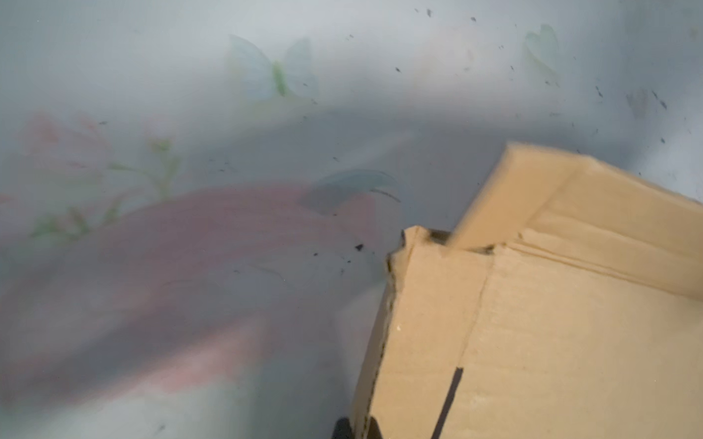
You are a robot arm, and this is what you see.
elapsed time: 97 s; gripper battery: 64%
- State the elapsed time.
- The elapsed time is 97 s.
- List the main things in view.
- Cardboard box, pale surface with butterfly and floral print, small dark specks
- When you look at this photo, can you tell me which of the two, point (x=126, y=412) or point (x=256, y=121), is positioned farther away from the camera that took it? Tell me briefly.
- It would be point (x=256, y=121).
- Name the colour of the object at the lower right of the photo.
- It is light brown.
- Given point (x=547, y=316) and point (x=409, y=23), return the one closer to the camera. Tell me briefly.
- That's point (x=547, y=316).
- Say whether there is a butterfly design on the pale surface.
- Yes, there is a butterfly design on the pale surface.
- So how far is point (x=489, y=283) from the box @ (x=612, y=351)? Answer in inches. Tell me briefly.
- Best guess: 3.2 inches.
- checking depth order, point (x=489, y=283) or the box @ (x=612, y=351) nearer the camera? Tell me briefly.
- Point (x=489, y=283) is nearer the lens.
